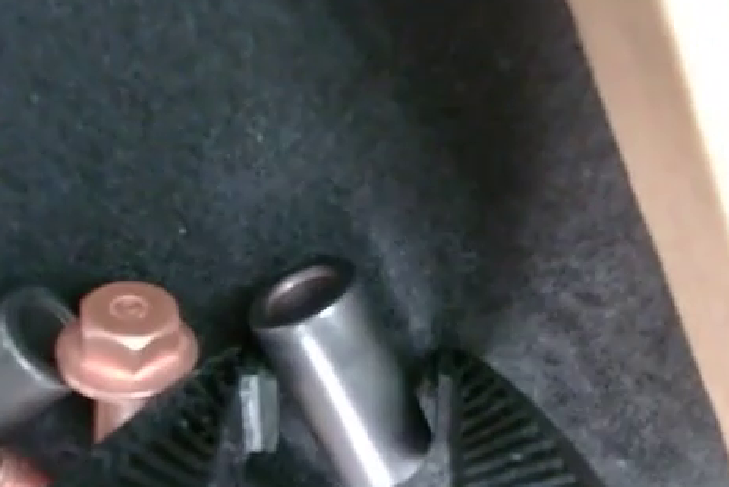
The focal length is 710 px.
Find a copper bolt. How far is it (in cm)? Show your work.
Location: (126, 349)
Opposite edges: (70, 384), (176, 306)
Span in pixels = √((176 − 70)² + (384 − 306)²) = 132 px
Real span ≈ 2.1 cm
Depth = focal length × real span ÷ span in pixels = 710 × 2.1 ÷ 132 = 11.3 cm
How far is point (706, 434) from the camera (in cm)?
12.9
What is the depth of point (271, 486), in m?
0.133
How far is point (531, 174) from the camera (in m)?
0.106
